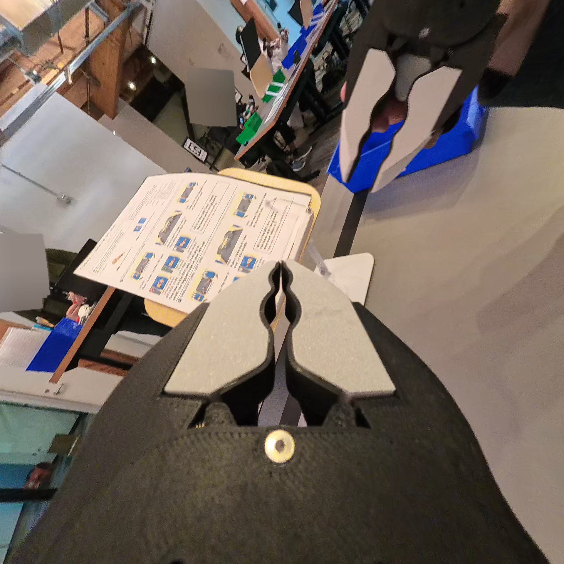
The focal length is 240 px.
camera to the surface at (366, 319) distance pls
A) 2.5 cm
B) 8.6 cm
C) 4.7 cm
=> B) 8.6 cm
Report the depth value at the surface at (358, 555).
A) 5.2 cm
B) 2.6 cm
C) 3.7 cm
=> C) 3.7 cm
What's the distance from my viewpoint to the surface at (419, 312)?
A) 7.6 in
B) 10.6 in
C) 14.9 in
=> C) 14.9 in
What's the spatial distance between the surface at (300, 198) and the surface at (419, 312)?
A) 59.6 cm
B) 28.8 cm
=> B) 28.8 cm
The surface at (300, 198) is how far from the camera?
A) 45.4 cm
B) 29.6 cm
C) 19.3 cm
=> A) 45.4 cm
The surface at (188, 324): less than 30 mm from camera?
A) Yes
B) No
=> B) No
